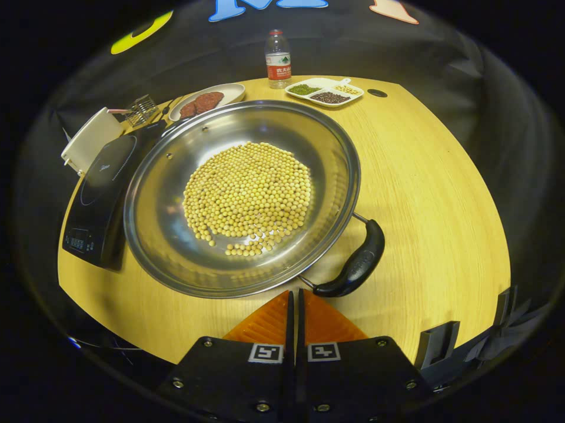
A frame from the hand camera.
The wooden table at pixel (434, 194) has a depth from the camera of two hundred fifteen millimetres.
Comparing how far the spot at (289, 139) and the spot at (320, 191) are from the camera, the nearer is the spot at (320, 191).
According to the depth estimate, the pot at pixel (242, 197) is two hundred twenty-eight millimetres from the camera.
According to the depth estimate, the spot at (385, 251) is one hundred eighty-nine millimetres from the camera.
